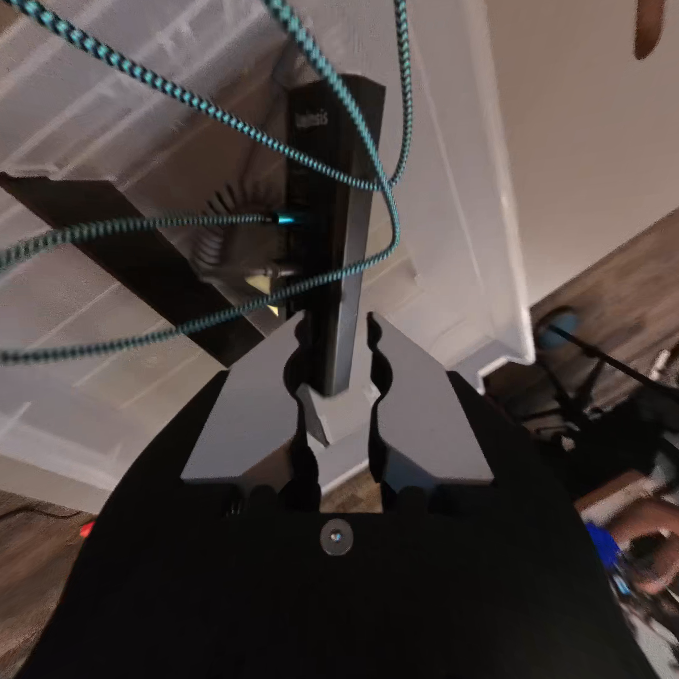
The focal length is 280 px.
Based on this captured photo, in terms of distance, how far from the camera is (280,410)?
8.0cm

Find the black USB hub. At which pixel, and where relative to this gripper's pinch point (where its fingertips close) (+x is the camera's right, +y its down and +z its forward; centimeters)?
(330, 227), offset (-0.4, -3.5, -2.8)

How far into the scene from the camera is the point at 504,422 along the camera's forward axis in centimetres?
7.6

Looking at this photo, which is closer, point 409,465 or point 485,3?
point 409,465

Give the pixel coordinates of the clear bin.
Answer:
(91, 139)

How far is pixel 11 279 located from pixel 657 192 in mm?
505

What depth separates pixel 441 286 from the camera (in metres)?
0.244

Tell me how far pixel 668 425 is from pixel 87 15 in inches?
72.07

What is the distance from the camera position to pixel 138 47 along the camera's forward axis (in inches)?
3.19

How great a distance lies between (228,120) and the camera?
0.088 metres

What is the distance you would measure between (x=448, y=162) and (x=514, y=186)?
13.6cm

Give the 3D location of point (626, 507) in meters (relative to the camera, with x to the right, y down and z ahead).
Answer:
(1.075, 0.629, 1.069)

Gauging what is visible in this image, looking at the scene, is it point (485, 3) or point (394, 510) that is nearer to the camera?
point (394, 510)

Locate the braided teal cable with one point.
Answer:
(146,224)

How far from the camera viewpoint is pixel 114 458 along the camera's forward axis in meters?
0.209

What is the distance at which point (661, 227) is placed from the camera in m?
1.288

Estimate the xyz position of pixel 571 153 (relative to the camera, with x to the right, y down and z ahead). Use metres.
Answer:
(0.180, -0.144, 0.220)

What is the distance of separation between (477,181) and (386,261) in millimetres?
109

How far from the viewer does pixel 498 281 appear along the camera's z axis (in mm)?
151
